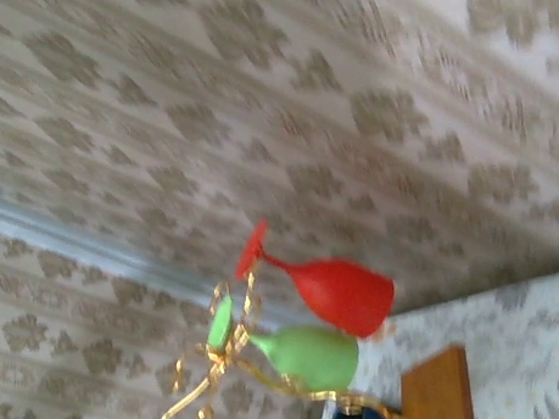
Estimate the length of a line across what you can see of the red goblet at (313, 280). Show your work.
Real size ≈ 17.8 cm
Endpoints: (244, 249), (388, 315)
Size in pixels = √((388 − 244)² + (315 − 249)²) = 158 px
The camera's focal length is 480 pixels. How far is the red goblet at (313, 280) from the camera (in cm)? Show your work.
Distance from the camera = focal length × real size / size in pixels = 480 × 17.8 / 158 = 54.1 cm
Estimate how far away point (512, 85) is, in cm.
34.7
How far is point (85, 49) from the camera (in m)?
0.421
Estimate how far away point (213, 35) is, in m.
0.372
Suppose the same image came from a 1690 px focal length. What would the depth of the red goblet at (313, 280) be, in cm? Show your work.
Distance from the camera = focal length × real size / size in pixels = 1690 × 17.8 / 158 = 190.4 cm
